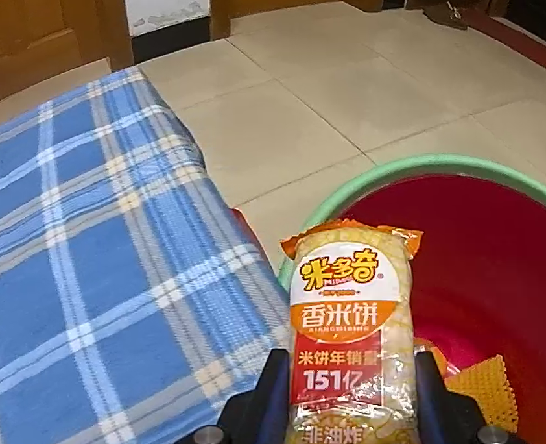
The point at (419, 144) appears at a camera distance of 45 inches.
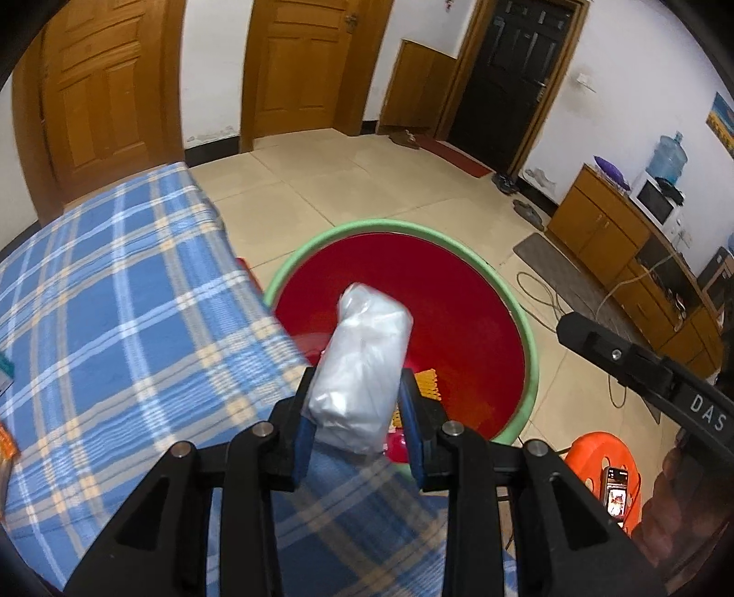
The point at (387, 499) appears at a camera distance of 5 inches.
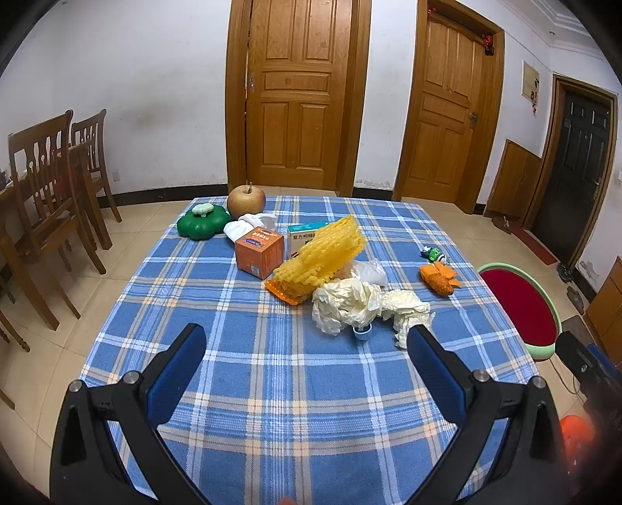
The point at (410, 185) appears at a camera distance of 80 inches.
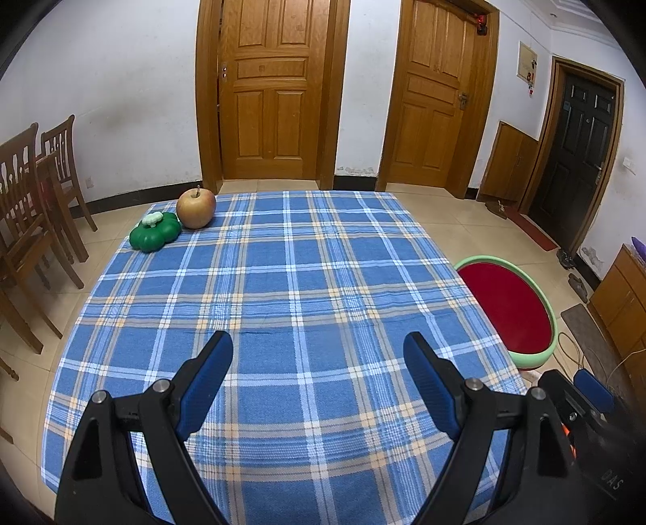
The point at (174, 160) appears at a camera distance of 57 inches.
